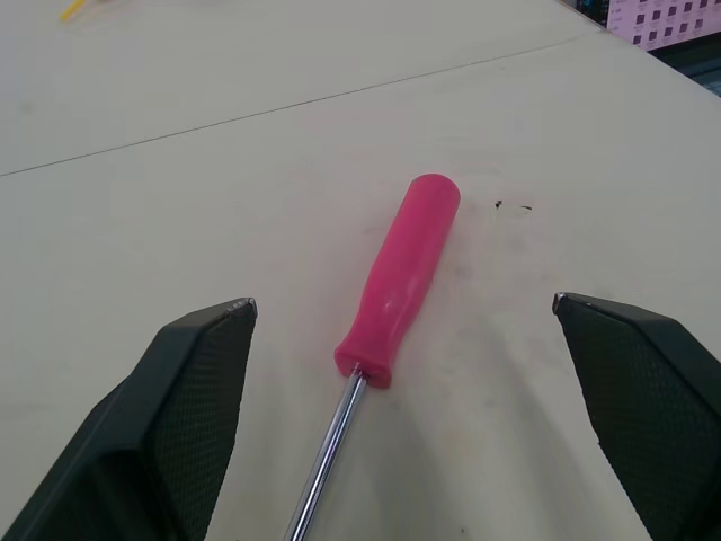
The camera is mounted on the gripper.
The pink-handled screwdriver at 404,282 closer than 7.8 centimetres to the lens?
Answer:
No.
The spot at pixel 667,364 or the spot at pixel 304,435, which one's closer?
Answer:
The spot at pixel 667,364.
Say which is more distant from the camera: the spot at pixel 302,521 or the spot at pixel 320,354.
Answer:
The spot at pixel 320,354.
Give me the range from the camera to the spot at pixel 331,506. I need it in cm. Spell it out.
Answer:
Eleven centimetres.
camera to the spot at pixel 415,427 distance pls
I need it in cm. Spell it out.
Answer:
Twelve centimetres.
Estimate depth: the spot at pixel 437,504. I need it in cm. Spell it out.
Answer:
Eleven centimetres.
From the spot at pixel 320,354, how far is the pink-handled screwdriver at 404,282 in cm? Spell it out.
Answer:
Four centimetres.
